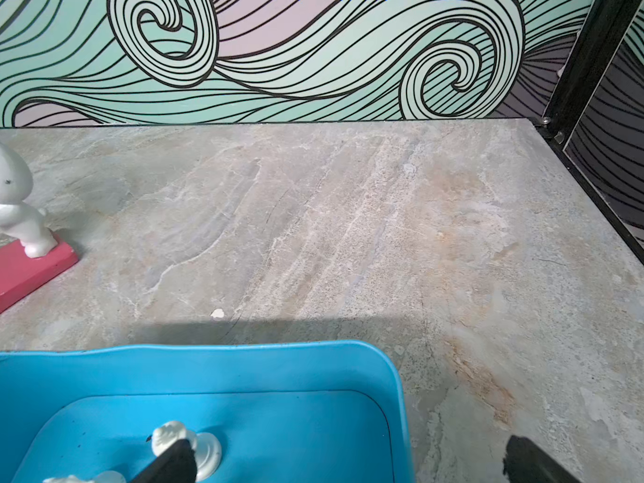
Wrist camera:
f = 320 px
**Question:** Determine the axial distance between the fingertips and the blue tray at pixel (26, 416). Tell me briefly.
**Answer:** About 4.6 centimetres.

**Question:** how far is the blue tray at pixel (26, 416) off the gripper centerline, left or right? Tell me briefly.
**Answer:** Close to 15.3 centimetres to the left.

